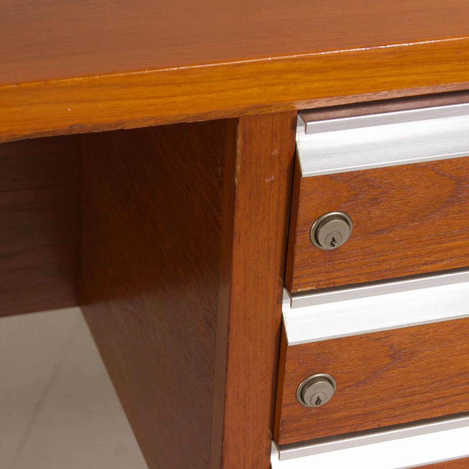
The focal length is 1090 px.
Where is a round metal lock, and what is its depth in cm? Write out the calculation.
Location: (331, 230)
Edge pixels: (311, 242), (351, 218)
Apparent span = √((351 − 311)² + (242 − 218)²) = 47 px
Physical span ≈ 2.9 cm
Distance = focal length × physical span ÷ apparent span = 1090 × 2.9 ÷ 47 = 67.3 cm
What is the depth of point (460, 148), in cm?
69.2
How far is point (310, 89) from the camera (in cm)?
63.3
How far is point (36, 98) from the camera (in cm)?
58.2
